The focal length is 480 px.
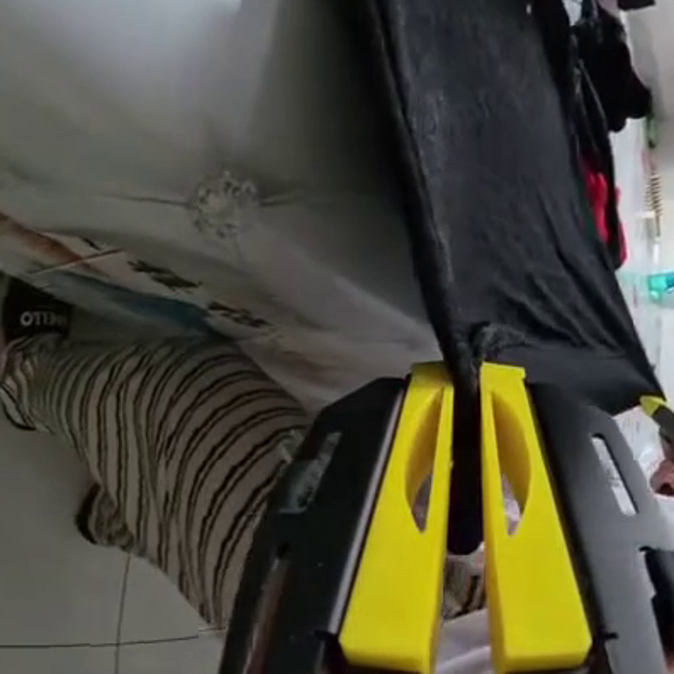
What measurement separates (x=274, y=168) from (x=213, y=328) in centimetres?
28.2

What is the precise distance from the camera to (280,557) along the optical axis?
0.076 meters

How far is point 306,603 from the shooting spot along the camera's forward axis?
66 millimetres

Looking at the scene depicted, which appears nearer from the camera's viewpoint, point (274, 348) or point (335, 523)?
point (335, 523)

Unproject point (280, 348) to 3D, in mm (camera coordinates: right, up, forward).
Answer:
(-52, -10, 451)

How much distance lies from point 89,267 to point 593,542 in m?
0.411

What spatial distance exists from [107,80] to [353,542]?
0.596 feet

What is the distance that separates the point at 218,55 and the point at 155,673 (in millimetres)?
1136

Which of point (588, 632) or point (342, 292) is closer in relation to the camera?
point (588, 632)

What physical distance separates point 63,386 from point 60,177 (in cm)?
44.6

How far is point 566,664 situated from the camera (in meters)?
0.051

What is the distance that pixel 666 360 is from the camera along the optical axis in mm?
1637

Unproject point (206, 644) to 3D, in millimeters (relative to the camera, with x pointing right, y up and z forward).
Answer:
(-343, -686, 973)

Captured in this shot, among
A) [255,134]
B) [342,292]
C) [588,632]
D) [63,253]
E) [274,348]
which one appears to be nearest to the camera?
[588,632]

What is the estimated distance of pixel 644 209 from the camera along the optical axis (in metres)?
1.604

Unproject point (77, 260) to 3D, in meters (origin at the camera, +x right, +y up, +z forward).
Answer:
(-0.217, 0.062, 0.375)

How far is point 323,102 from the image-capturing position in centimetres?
22.4

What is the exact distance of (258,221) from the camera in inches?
8.91

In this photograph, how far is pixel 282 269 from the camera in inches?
10.18

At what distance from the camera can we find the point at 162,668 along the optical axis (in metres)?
0.886

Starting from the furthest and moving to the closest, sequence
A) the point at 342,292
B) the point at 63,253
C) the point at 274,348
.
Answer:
the point at 274,348 > the point at 63,253 > the point at 342,292

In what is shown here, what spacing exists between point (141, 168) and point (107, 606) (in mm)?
958

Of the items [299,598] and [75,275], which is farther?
[75,275]
